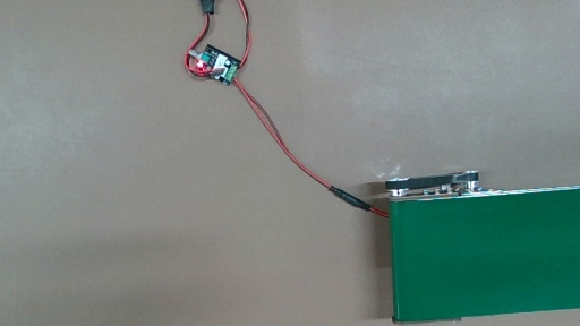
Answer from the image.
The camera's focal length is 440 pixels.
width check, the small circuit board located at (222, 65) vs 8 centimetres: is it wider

no

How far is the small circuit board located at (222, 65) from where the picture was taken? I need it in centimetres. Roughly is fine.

~56 centimetres

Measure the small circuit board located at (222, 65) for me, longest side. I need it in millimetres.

~50 millimetres

